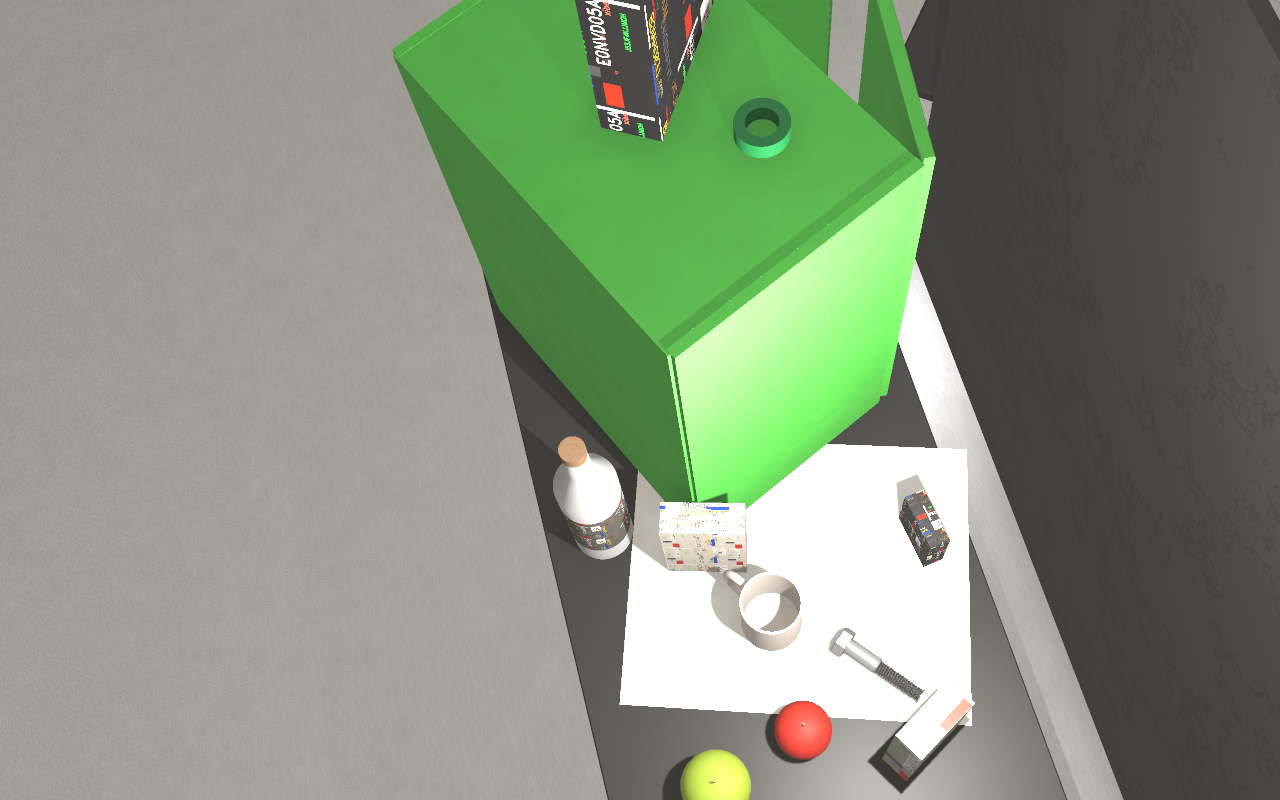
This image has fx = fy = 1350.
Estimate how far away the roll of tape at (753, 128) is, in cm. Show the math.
Real size ≈ 5.2 cm
Edge pixels: (733, 128), (790, 128)
Apparent size = 790 − 733 = 57 px
Distance = focal length × real size ÷ apparent size = 1350 × 5.2 ÷ 57 = 123.2 cm
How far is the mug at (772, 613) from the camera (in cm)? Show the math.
Real size ≈ 9.1 cm
Edge pixels: (758, 574), (784, 647)
Apparent size = √((784 − 758)² + (647 − 574)²) = 77 px
Distance = focal length × real size ÷ apparent size = 1350 × 9.1 ÷ 77 = 159.5 cm
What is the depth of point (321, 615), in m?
2.694
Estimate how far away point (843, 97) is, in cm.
127.4
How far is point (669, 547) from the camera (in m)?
1.605
